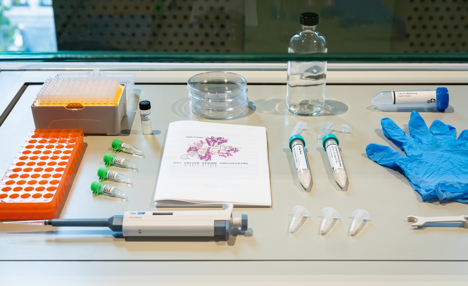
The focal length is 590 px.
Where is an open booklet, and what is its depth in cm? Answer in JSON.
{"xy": [214, 166], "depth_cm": 77.3}
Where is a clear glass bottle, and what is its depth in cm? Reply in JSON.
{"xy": [306, 71], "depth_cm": 91.0}
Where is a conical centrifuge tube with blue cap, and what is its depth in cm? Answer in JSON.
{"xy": [412, 99], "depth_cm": 89.6}
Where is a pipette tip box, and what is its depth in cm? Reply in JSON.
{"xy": [82, 116], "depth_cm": 82.1}
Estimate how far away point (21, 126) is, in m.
0.85
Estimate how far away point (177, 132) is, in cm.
83.5
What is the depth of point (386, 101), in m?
0.90
